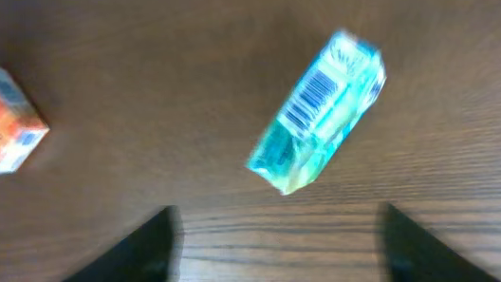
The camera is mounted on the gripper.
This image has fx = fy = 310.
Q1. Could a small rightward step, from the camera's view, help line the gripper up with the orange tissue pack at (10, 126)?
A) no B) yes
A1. A

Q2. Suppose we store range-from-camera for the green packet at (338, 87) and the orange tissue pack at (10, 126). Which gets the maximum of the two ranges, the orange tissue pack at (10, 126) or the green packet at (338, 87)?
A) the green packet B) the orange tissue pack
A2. B

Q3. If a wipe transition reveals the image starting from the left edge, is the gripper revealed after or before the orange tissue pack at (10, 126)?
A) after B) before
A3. A

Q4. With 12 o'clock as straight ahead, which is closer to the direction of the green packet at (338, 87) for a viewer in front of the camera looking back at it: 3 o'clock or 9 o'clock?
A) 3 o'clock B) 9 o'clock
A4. B

